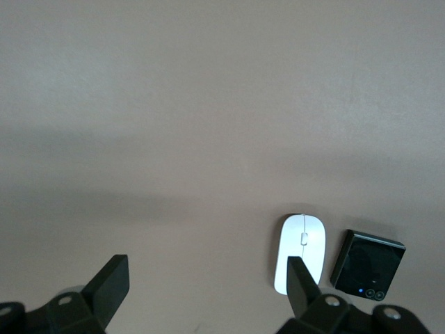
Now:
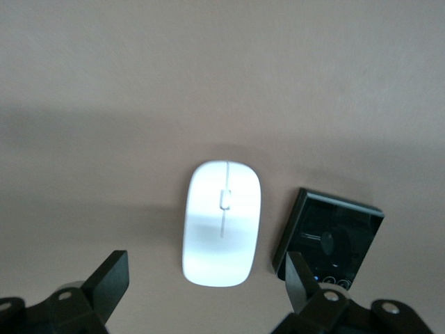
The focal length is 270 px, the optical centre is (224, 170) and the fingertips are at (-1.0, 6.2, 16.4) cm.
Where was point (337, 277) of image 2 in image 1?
[376, 290]
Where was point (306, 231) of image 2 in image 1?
[353, 258]
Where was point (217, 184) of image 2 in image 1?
[298, 230]
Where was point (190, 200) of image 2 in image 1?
[282, 240]
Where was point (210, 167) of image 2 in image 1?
[293, 219]
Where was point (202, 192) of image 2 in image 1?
[289, 234]
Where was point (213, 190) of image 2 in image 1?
[296, 233]
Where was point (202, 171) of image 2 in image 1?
[288, 222]
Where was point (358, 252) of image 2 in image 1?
[388, 272]
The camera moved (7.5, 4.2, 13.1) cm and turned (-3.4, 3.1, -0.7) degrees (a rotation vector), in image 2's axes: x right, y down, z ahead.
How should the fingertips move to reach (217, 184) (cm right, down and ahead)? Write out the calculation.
Match in image 1: (298, 230)
Lens distortion: small
Corrected for the turn = (298, 230) rotated by (3.4, -3.1, 0.7) degrees = (281, 214)
Shift in x = 281 - 217 = 64 px
Pixels from centre = 281 - 224 = 57 px
Depth = (focal length * move right - pixels from centre * move ahead) / shift = (270 * 7.5 - 57 * 13.1) / 64 = (2025 - 746.7) / 64 = 1278.3 / 64 = 20.0 cm
Right of the camera = (x - centre x) * depth / focal length = (217 - 224) * 20.0 / 270 = -0.5 cm
Down from the camera = (y - centre y) * depth / focal length = (184 - 170) * 20.0 / 270 = 1.0 cm
Offset = (right, down, depth) - fingertips = (-0.5, 1.0, 20.0) - (-1.0, 6.2, 16.4) = (0.5, -5.2, 3.6) cm
Between the fingers? no
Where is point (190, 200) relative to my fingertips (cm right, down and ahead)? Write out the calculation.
Match in image 1: (282, 240)
Lens distortion: small
Corrected for the turn = (282, 240) rotated by (3.4, -3.1, 0.7) degrees = (265, 223)
Shift in x = 265 - 190 = 75 px
Pixels from centre = 265 - 224 = 41 px
Depth = (focal length * move right - pixels from centre * move ahead) / shift = (270 * 7.5 - 41 * 13.1) / 75 = (2025 - 537.1) / 75 = 1487.9 / 75 = 19.8 cm
Right of the camera = (x - centre x) * depth / focal length = (190 - 224) * 19.8 / 270 = -2.5 cm
Down from the camera = (y - centre y) * depth / focal length = (200 - 170) * 19.8 / 270 = 2.2 cm
Offset = (right, down, depth) - fingertips = (-2.5, 2.2, 19.8) - (-1.0, 6.2, 16.4) = (-1.5, -4.0, 3.4) cm
Between the fingers? no
